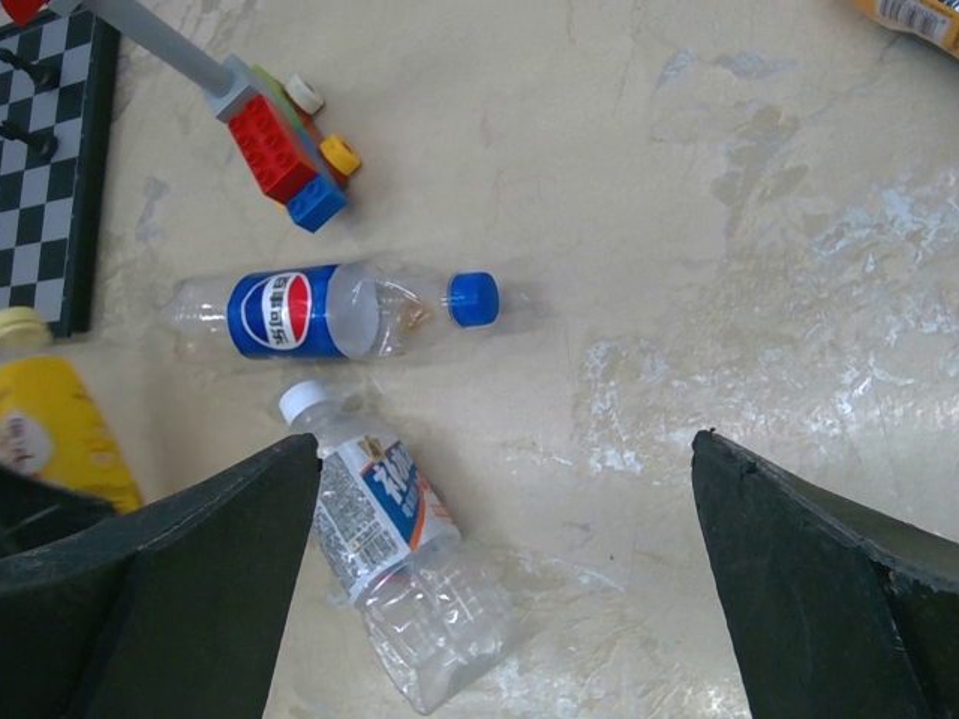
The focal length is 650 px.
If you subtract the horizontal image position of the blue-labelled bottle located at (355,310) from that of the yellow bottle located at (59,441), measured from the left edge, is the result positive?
no

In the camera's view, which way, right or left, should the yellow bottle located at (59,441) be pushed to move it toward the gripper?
right

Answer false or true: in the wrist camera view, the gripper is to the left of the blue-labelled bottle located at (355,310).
false

